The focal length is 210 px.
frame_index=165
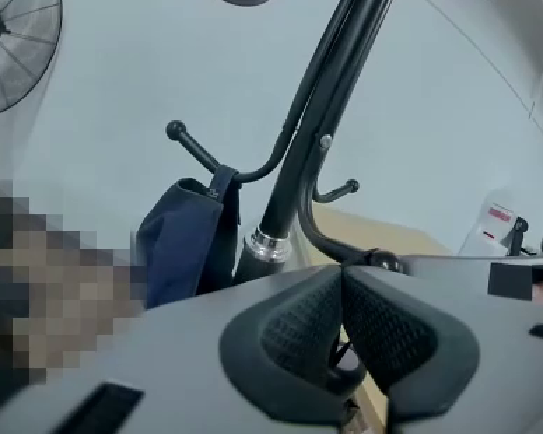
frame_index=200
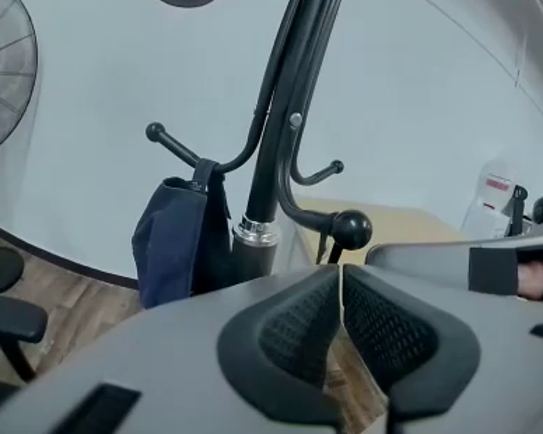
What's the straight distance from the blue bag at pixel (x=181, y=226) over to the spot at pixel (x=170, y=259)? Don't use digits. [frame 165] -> Four centimetres.
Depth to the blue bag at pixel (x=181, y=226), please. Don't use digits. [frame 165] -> Twenty-three centimetres.
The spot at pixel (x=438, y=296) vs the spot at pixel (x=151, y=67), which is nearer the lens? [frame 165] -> The spot at pixel (x=438, y=296).
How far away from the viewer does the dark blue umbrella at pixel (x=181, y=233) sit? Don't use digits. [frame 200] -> Twenty-three centimetres.
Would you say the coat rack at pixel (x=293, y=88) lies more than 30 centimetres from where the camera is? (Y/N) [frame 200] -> N.
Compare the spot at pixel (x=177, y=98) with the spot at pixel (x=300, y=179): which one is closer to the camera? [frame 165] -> The spot at pixel (x=300, y=179).
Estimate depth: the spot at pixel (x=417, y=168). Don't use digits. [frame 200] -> One hundred sixteen centimetres.
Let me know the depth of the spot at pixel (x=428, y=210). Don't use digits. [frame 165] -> One hundred twenty-four centimetres.
